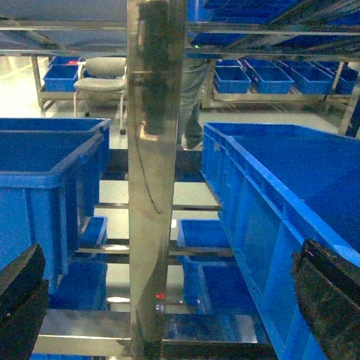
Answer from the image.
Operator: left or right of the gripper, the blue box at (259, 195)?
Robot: right
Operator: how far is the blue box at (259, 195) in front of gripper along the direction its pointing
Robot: 0.266 m
